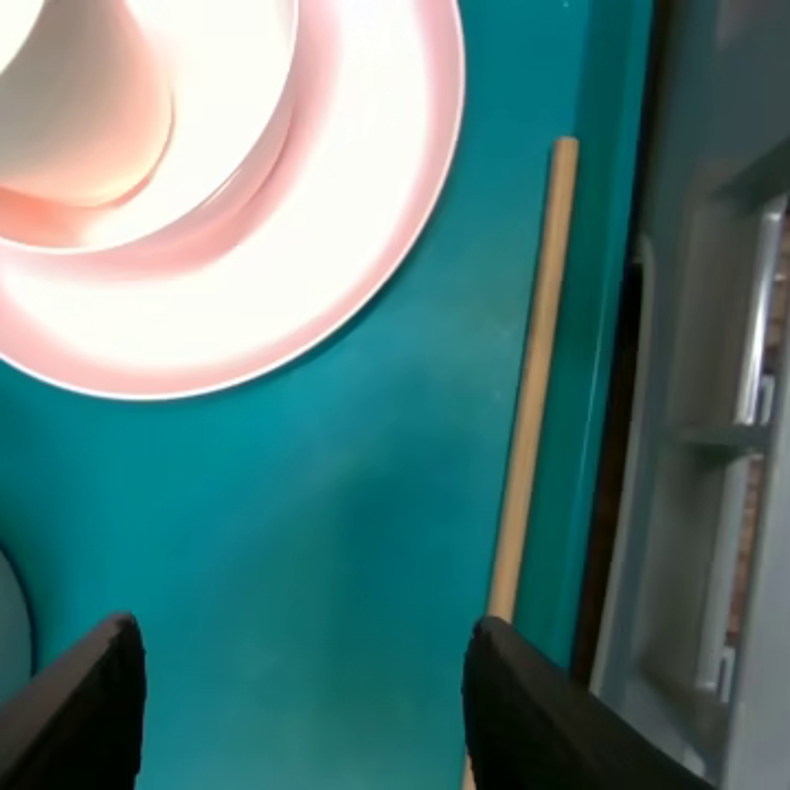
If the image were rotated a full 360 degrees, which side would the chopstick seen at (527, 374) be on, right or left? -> right
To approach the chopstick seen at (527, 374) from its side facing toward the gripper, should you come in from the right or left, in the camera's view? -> left
